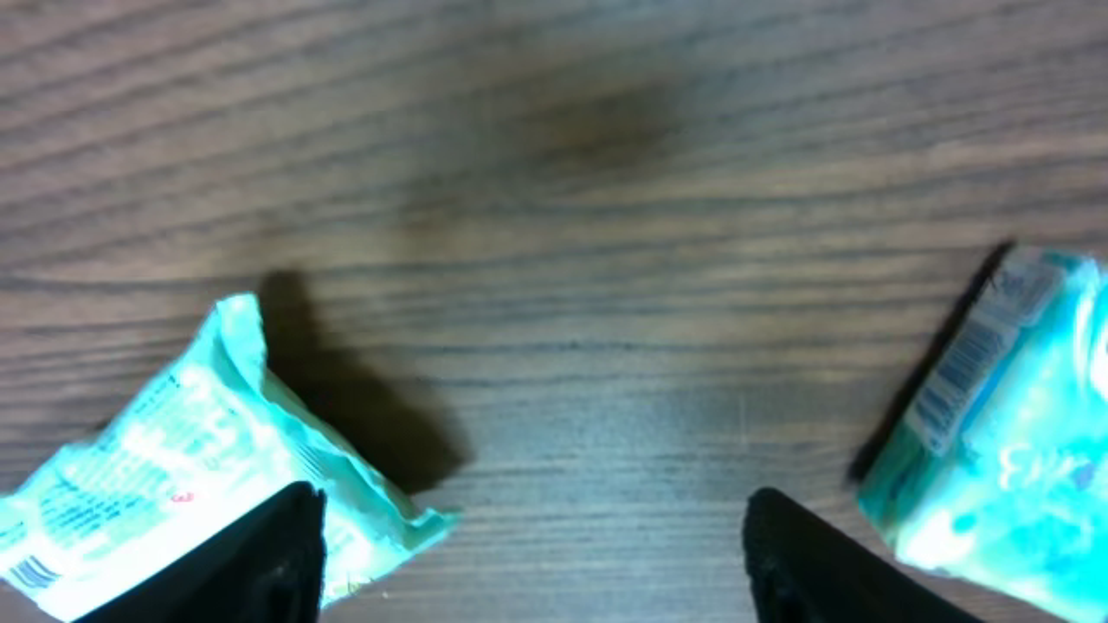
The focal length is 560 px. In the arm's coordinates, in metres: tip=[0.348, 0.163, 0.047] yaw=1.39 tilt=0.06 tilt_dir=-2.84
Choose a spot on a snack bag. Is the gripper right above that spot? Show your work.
Snack bag: pixel (987, 481)
Spot straight below the gripper: (554, 370)
Offset right in the image ≈ 0.094 m
Offset up in the image ≈ -0.011 m
Image right, in the arm's axes = (cos(yaw), sin(yaw)) = (cos(1.39), sin(1.39)) = (0.180, 0.984)
Image up, in the arm's axes = (-sin(yaw), cos(yaw)) = (-0.984, 0.180)
Move = offset right · image right + offset up · image up = 0.094 · (0.180, 0.984) + (-0.011) · (-0.984, 0.180) = (0.028, 0.091) m
Goal = tip + move = (0.348, 0.163) + (0.028, 0.091) = (0.376, 0.254) m
Length of the move = √(0.028² + 0.091²) = 0.095 m
Lined up (within 0.02 m)? 0.095 ≥ 0.02, so no
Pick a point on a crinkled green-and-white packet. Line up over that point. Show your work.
Crinkled green-and-white packet: pixel (213, 438)
Spot straight below the gripper: (554, 370)
Offset right in the image ≈ -0.077 m
Offset up in the image ≈ -0.007 m
Image right, in the arm's axes = (cos(yaw), sin(yaw)) = (cos(1.39), sin(1.39)) = (0.180, 0.984)
Image up, in the arm's axes = (-sin(yaw), cos(yaw)) = (-0.984, 0.180)
Move = offset right · image right + offset up · image up = -0.077 · (0.180, 0.984) + (-0.007) · (-0.984, 0.180) = (-0.007, -0.077) m
Goal = tip + move = (0.348, 0.163) + (-0.007, -0.077) = (0.341, 0.086) m
Length of the move = √((-0.007)² + (-0.077)²) = 0.077 m
Lined up before the move (within 0.02 m)? 0.077 ≥ 0.02, so no
